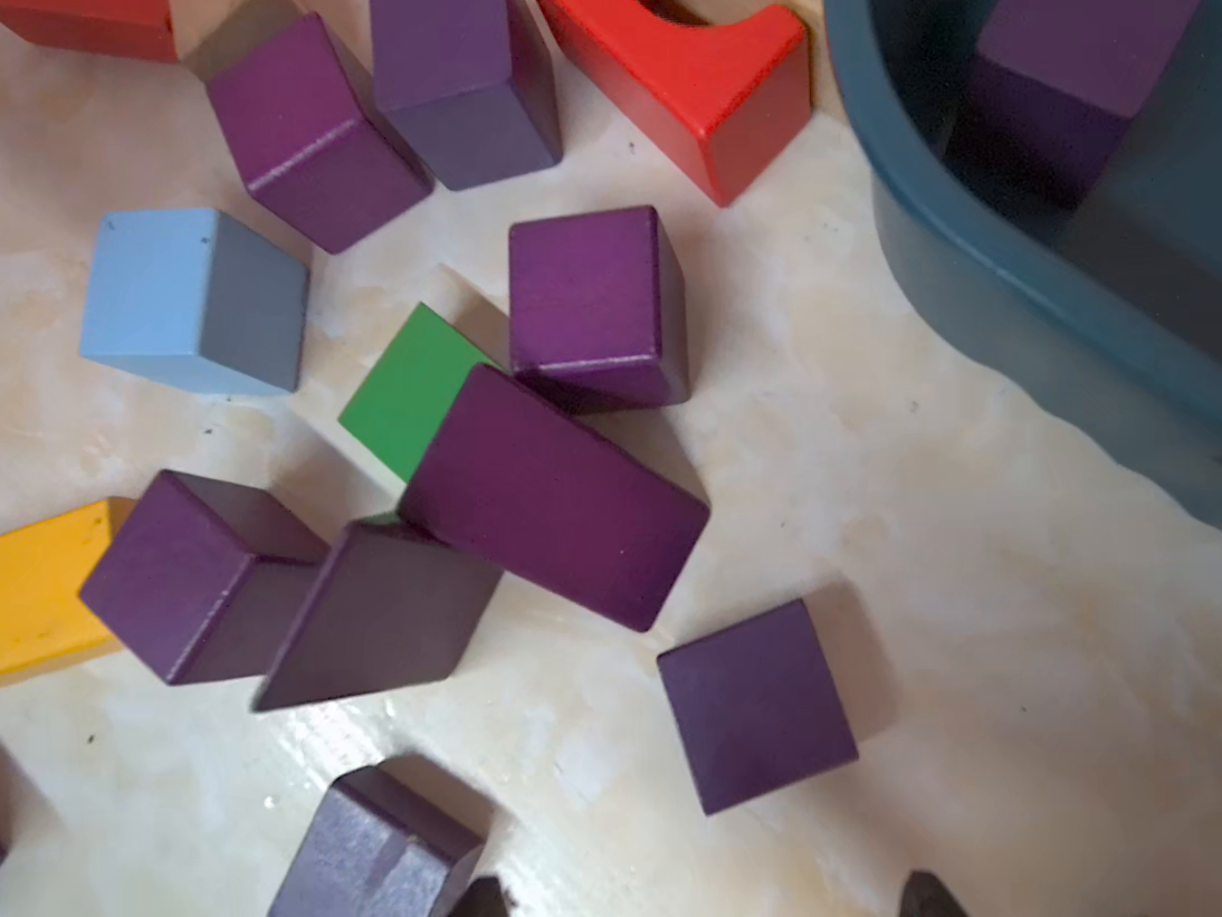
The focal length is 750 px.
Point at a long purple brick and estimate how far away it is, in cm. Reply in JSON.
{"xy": [522, 492], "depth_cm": 13.6}
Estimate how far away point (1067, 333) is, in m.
0.09
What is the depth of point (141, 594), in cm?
14.6
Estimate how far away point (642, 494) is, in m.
0.15
